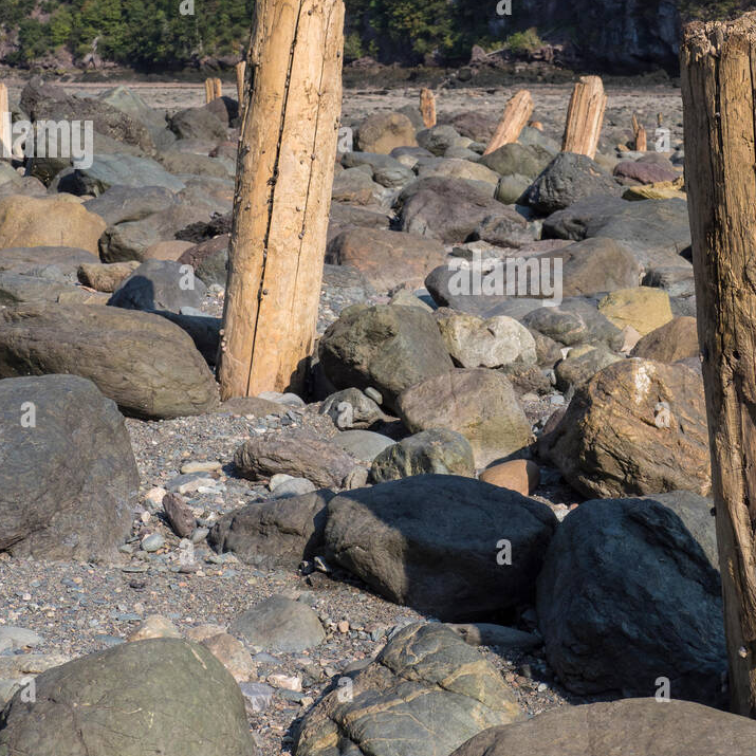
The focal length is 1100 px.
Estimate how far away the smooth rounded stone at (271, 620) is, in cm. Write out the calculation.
Endpoints: (229, 629), (324, 629)
Real size ≈ 37.6 cm
Apparent size = 324 − 229 = 95 px
Depth = focal length × real size / apparent size = 1100 × 37.6 / 95 = 435.4 cm
